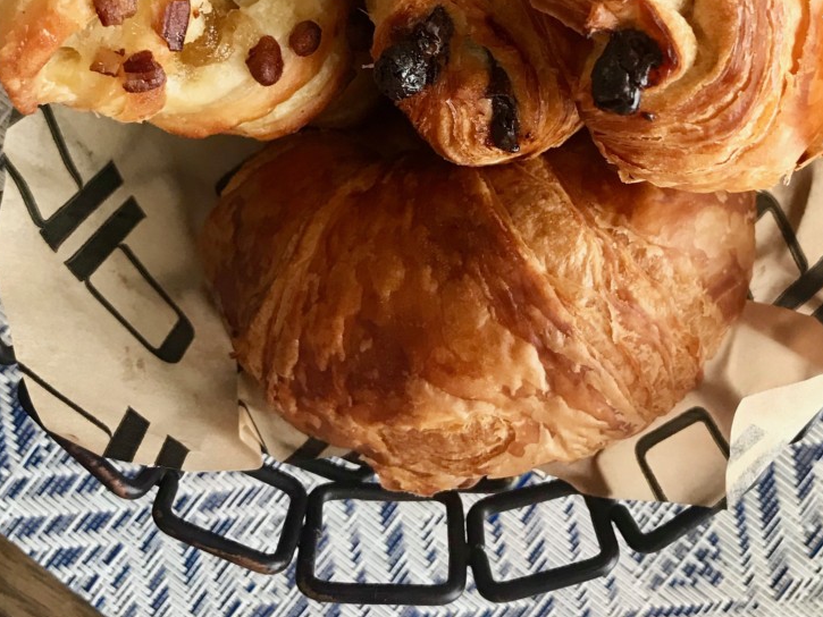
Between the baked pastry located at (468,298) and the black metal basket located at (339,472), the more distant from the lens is the black metal basket.
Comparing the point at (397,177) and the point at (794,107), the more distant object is the point at (397,177).
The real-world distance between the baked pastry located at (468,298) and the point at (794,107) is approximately 91 mm.
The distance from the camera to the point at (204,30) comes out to 398 mm.
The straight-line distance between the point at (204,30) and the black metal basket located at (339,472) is 142 mm.
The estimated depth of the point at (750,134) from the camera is 362 mm.
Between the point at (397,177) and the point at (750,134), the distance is 100 mm.
